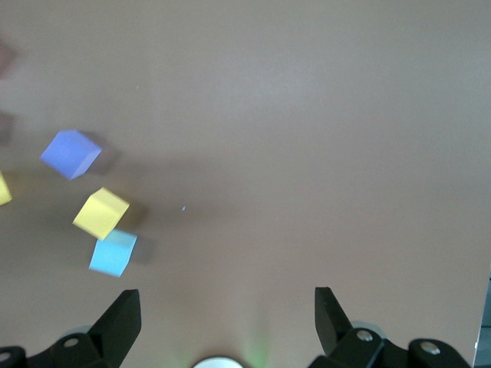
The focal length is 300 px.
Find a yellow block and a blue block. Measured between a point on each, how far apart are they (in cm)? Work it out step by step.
Yellow block: at (104, 208), depth ≈ 53.4 cm
Blue block: at (70, 153), depth ≈ 50.8 cm
Difference in the image plane ≈ 10.8 cm
Depth difference = 53.4 - 50.8 = 2.6 cm
Distance = √(difference in the image plane² + depth difference²) = √(10.8² + 2.6²) = 11.1 cm
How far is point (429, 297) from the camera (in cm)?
71.4
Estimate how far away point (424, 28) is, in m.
0.566
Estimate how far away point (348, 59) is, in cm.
56.7
